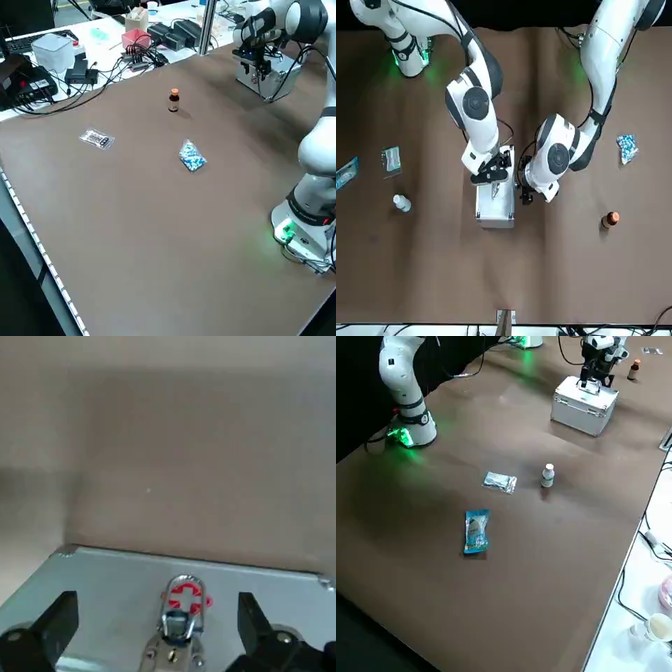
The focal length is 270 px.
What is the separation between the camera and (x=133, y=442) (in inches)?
8.20

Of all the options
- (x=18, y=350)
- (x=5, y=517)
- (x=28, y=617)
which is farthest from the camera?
(x=5, y=517)

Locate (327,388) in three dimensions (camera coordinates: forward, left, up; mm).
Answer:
(173, -103, 74)

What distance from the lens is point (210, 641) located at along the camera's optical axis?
0.157m

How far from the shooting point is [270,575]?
0.215 metres

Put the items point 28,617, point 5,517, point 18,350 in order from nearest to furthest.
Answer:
1. point 28,617
2. point 18,350
3. point 5,517

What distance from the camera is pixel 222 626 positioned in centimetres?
16.8

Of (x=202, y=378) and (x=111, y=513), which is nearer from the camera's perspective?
(x=202, y=378)

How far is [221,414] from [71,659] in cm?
17.6

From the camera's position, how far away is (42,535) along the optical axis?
25.8 centimetres

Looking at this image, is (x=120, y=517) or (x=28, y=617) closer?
(x=28, y=617)

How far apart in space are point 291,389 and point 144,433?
0.105 meters

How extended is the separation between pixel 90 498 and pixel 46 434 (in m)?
0.061

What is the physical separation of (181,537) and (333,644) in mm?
151

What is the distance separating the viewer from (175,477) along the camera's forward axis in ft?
0.701

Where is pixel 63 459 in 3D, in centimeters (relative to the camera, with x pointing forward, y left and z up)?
(22.4, 8.5, 3.6)

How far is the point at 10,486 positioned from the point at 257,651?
237 millimetres

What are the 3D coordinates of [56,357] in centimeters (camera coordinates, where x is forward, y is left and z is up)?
(19.3, 7.8, 10.3)

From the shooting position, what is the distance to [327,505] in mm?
202

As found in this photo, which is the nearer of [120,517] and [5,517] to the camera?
[120,517]

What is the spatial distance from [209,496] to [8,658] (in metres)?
0.165

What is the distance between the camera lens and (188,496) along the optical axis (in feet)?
0.716

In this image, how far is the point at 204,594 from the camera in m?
0.178
